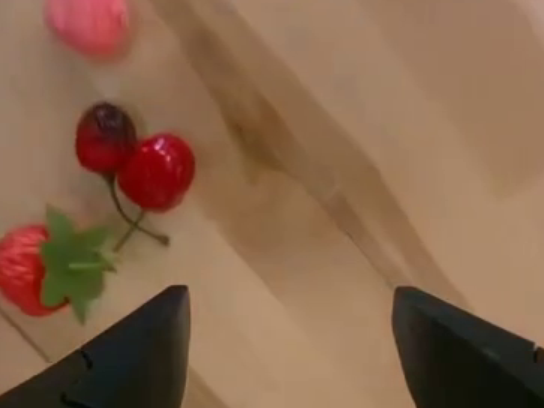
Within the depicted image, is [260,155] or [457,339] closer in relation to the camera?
[457,339]

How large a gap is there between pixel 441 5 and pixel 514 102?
4.8 centimetres

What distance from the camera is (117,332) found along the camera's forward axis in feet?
0.253

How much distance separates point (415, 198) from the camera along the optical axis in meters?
0.197

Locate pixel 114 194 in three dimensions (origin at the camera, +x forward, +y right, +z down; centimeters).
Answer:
(17.8, -5.8, -0.3)

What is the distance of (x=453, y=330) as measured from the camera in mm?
83

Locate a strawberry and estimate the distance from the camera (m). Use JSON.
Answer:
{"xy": [44, 267], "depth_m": 0.165}

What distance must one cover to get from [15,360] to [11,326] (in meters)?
0.015

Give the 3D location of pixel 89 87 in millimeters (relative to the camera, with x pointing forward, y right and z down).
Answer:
(171, -64, -41)

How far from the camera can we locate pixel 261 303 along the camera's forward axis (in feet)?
0.653

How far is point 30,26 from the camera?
0.165 metres

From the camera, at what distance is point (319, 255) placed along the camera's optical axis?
0.645ft

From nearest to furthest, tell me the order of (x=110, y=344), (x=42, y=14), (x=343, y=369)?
1. (x=110, y=344)
2. (x=42, y=14)
3. (x=343, y=369)

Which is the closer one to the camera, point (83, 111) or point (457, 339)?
point (457, 339)

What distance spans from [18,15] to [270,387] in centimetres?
17.0

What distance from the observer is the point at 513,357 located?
72 millimetres

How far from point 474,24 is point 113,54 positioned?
0.440 feet

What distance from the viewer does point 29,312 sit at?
0.552 ft
